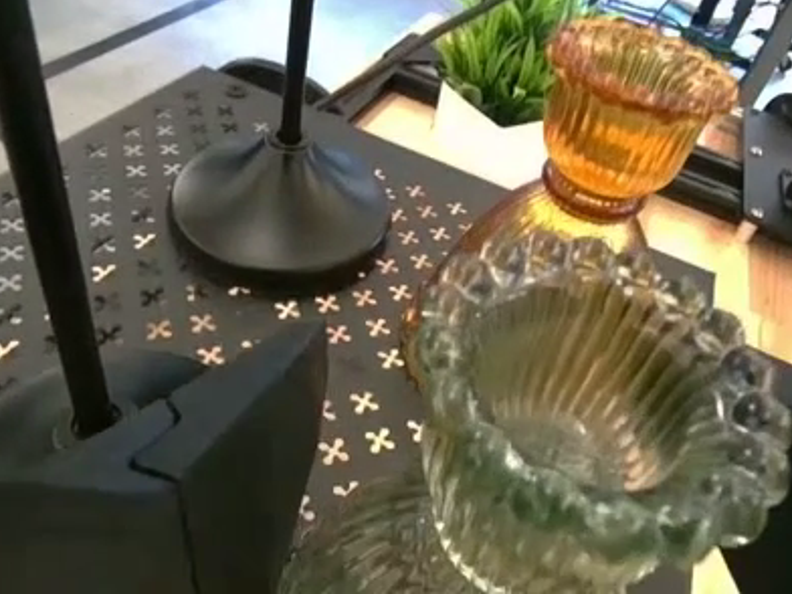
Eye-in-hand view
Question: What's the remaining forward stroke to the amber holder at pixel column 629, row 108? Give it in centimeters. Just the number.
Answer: 2.8

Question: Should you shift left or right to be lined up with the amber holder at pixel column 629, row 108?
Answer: right

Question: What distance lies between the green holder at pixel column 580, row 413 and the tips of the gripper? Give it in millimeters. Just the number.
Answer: 32

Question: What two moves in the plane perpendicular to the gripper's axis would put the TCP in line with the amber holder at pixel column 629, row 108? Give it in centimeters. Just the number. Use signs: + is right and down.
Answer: 2.6, -3.6

